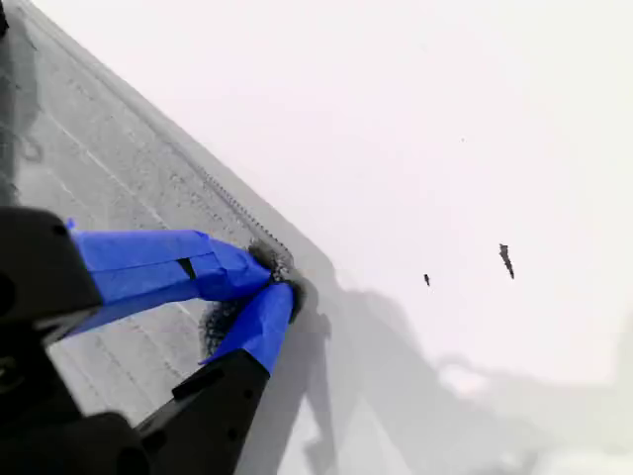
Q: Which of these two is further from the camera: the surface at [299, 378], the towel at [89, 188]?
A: towel at [89, 188]
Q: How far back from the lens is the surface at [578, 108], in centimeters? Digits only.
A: 12.0
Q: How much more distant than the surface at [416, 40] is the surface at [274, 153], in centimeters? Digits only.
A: 2.1
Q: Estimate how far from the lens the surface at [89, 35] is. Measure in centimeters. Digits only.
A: 19.3
